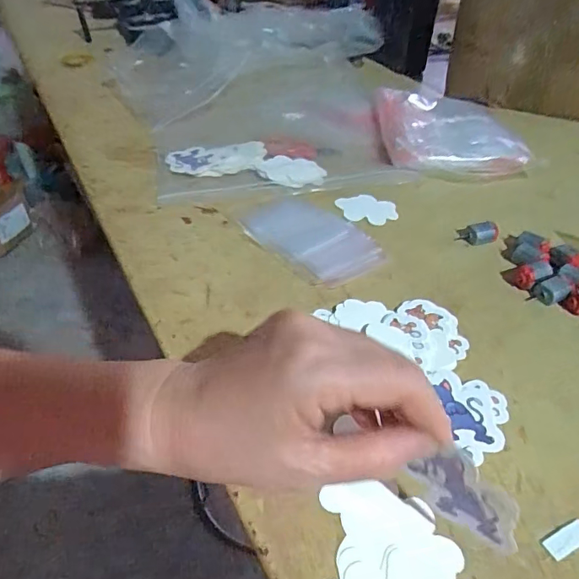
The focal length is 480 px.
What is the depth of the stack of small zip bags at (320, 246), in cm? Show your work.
Opposite edges: (258, 206), (366, 272)
Physical span ≈ 11.9 cm
Span in the image = √((366 − 258)² + (272 − 206)²) = 127 px
Distance = focal length × physical span / span in the image = 480 × 11.9 / 127 = 45.0 cm
